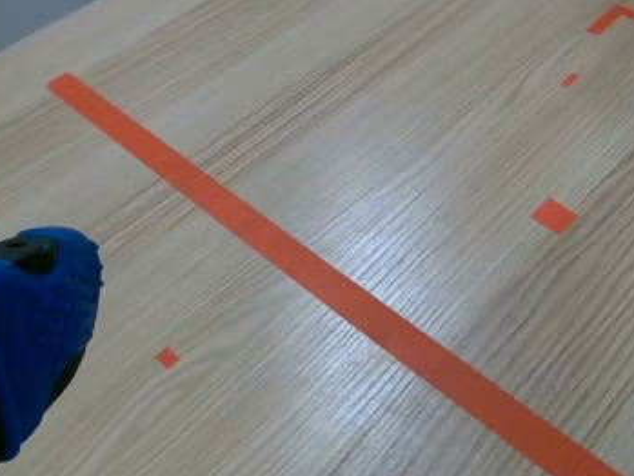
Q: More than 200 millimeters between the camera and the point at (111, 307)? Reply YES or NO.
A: YES
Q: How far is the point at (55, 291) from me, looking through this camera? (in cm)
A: Roughly 10 centimeters.
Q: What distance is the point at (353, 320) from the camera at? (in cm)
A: Its depth is about 35 centimeters.
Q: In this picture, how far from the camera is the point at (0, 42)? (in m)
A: 1.28 meters from the camera.
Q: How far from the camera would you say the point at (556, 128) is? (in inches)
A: I'd say 17 inches.
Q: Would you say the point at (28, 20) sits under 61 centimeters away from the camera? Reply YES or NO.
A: NO
